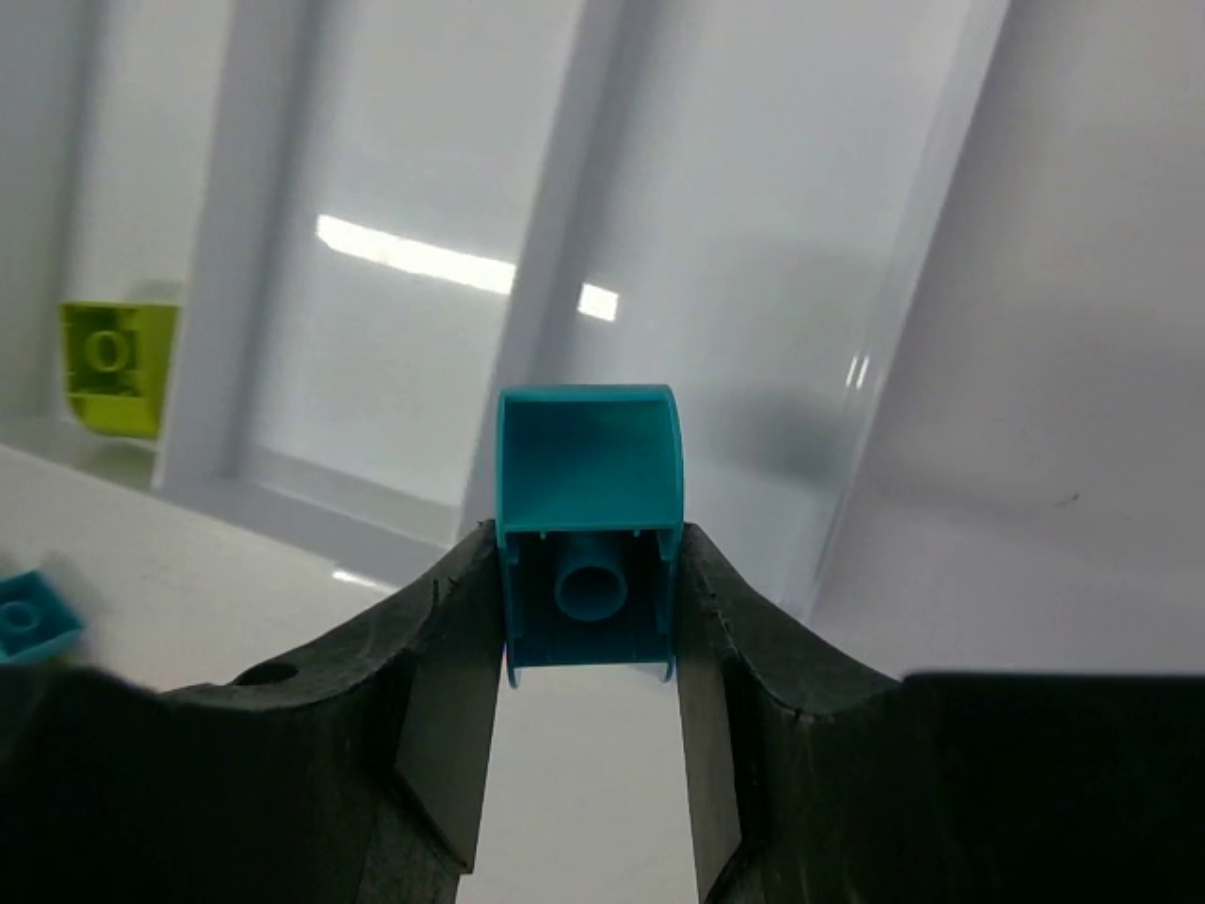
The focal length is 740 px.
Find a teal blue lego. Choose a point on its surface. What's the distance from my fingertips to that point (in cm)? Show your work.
Where the fingertips would meet: pixel (591, 540), depth: about 14.9 cm
Teal blue lego: pixel (588, 452), depth: about 14.1 cm
Forward = object depth - fingertip depth = 14.1 - 14.9 = -0.8 cm
Right of the fingertips: about 0.0 cm
Down from the fingertips: about -1.8 cm
Distance = sqrt(forward^2 + right^2 + down^2) = sqrt((-0.8)^2 + 0.0^2 + (-1.8)^2) = 2.0 cm
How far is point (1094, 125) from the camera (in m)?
0.203
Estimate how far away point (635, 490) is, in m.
0.135
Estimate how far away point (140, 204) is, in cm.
25.4
